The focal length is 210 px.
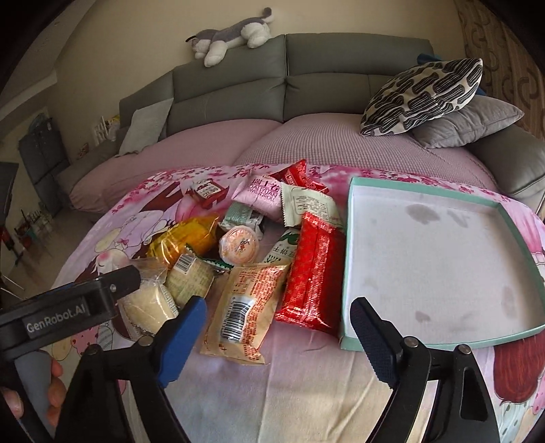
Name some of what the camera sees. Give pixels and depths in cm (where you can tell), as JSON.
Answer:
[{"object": "plush dog", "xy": [231, 34]}, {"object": "red packet", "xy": [314, 272], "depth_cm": 18.1}, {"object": "orange cracker packet", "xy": [246, 310], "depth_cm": 15.4}, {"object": "grey sofa", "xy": [282, 85], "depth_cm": 82.5}, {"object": "grey pillow", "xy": [469, 123]}, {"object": "teal tray", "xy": [354, 258], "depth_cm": 21.4}]

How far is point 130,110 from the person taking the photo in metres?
1.159

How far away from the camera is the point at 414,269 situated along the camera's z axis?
18.9cm

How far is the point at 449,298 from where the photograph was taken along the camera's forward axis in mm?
153

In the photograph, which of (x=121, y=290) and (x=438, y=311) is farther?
(x=438, y=311)

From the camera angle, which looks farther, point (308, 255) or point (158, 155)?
point (158, 155)

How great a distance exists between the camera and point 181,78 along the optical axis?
949 mm

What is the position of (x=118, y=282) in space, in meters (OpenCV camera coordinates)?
(-0.100, 0.026, 0.103)

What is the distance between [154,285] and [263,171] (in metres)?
0.307

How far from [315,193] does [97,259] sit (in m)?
0.375

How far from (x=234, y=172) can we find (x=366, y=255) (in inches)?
12.39

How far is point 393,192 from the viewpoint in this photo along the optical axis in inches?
10.64

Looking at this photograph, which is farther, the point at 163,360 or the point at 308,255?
the point at 308,255

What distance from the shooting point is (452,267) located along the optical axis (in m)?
0.176

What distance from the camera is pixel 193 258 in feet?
0.691

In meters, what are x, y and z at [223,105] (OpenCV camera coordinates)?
(-0.274, -0.697, 0.896)

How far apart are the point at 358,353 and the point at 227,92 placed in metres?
1.193

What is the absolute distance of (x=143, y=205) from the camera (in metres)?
0.369
